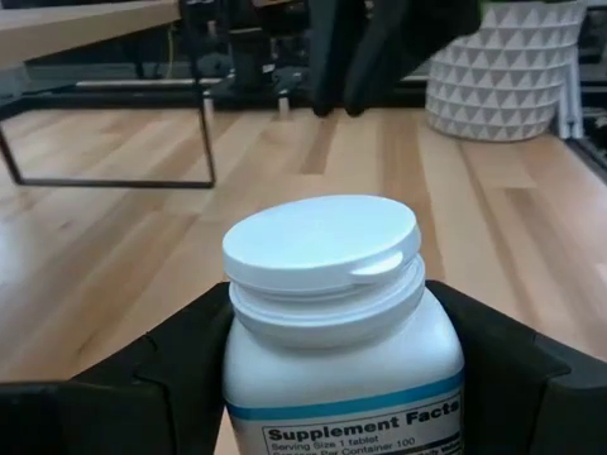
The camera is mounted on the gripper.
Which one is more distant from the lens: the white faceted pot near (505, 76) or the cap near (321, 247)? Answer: The white faceted pot, it's more distant.
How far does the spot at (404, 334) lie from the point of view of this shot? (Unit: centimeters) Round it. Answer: 7 centimeters from the camera.
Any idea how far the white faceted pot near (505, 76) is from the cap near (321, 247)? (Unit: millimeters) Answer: Roughly 407 millimeters in a straight line.
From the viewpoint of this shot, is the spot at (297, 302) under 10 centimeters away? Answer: yes
